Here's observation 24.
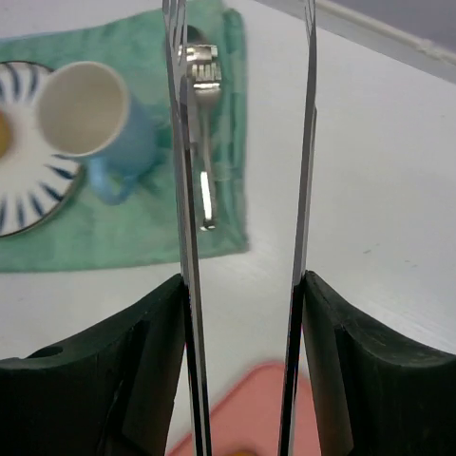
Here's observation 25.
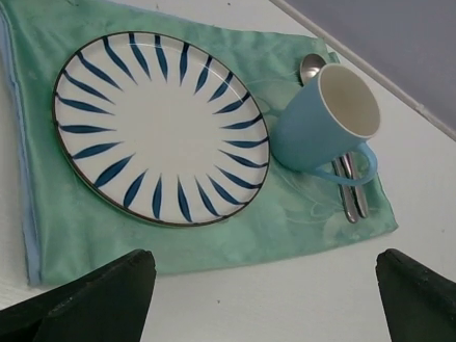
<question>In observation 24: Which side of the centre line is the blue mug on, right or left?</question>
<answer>left</answer>
